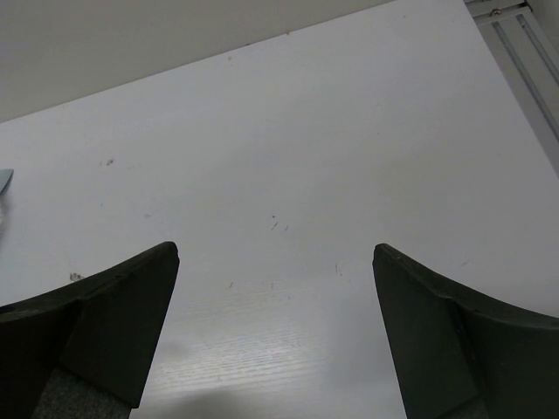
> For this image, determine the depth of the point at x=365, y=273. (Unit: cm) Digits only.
34.5
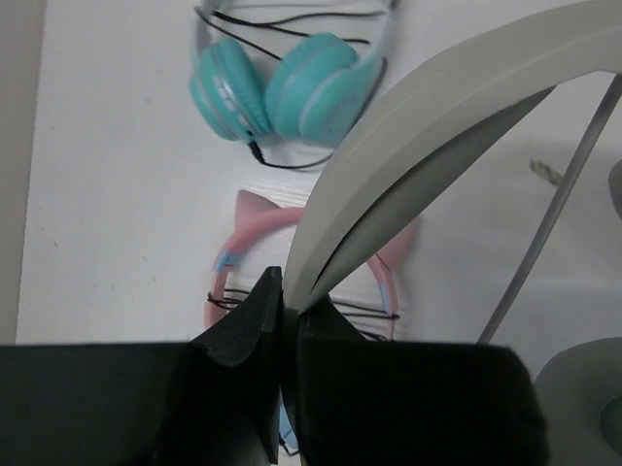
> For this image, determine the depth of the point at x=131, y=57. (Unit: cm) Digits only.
40.4
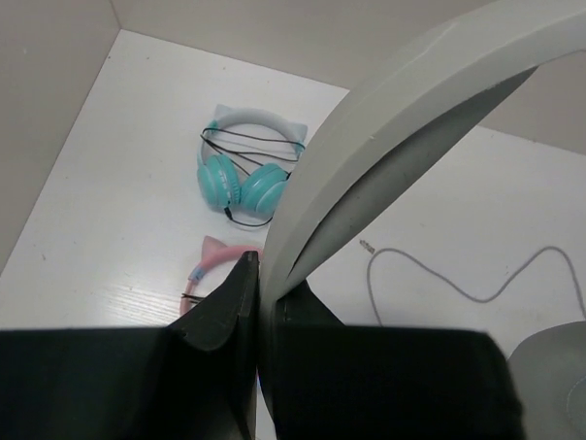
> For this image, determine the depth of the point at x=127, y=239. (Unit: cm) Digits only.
59.8
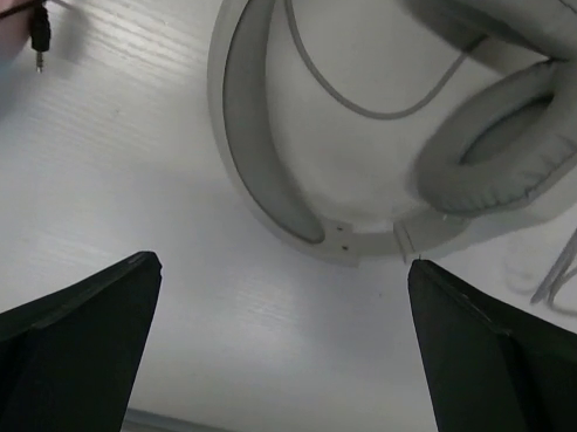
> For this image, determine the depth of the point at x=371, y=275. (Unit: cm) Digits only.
32.1
